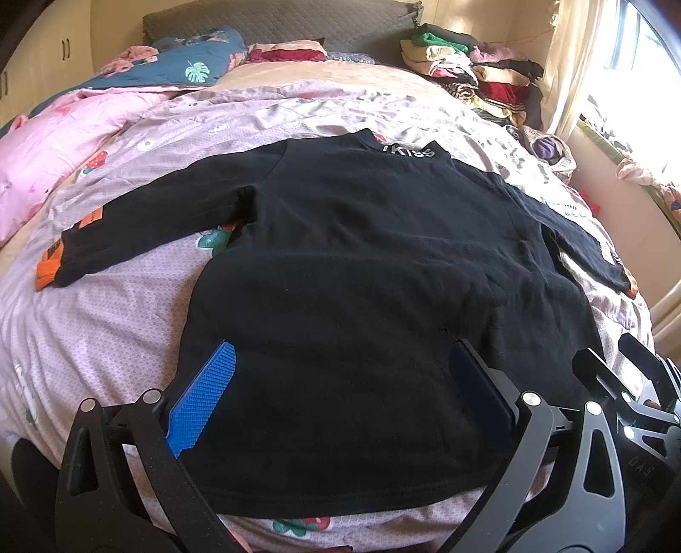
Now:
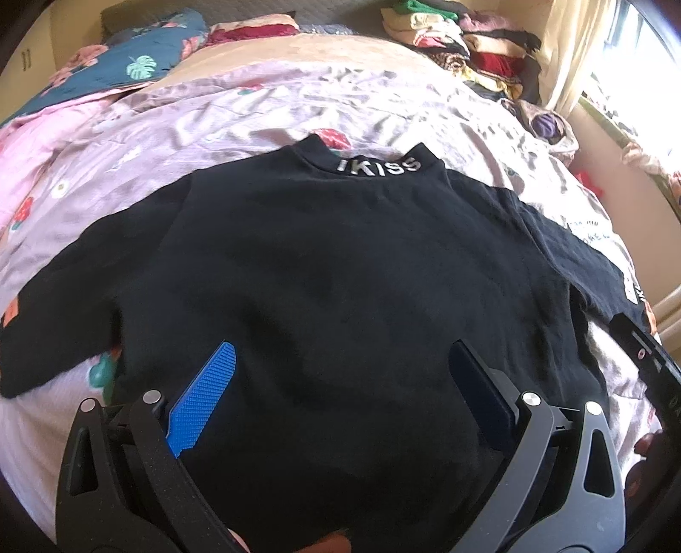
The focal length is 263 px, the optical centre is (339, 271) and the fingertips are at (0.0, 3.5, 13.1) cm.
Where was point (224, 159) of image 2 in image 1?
[304, 137]
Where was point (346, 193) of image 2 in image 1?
[389, 161]
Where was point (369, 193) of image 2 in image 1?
[403, 162]
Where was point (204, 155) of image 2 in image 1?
[286, 135]
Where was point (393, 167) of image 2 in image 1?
[417, 153]
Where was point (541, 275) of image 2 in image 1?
[520, 219]
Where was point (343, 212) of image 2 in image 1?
[389, 169]
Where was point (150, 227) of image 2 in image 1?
[258, 164]
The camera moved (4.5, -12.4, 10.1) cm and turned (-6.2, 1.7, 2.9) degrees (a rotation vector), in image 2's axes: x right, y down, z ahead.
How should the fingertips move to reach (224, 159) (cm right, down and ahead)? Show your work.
Same point in image 1: (304, 137)
Lens distortion: too large to triangulate
Depth by eye ≈ 25.0 cm
Right of the camera ≈ -12.7 cm
Down from the camera ≈ -12.2 cm
From the fingertips = (right, down, depth) - fingertips = (-12.7, -12.2, 25.0) - (0.0, 3.5, 13.1) = (-12.7, -15.7, 11.9) cm
If I closed now, would that point be between the fingertips? no
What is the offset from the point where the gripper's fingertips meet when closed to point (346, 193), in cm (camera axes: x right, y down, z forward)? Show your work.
Same point in image 1: (389, 161)
Lens distortion: too large to triangulate
Depth by eye ≈ 22.0 cm
Right of the camera ≈ 0.5 cm
Down from the camera ≈ -6.7 cm
From the fingertips = (right, down, depth) - fingertips = (0.5, -6.7, 22.0) - (0.0, 3.5, 13.1) = (0.5, -10.2, 8.9) cm
If I closed now, would that point be between the fingertips? no
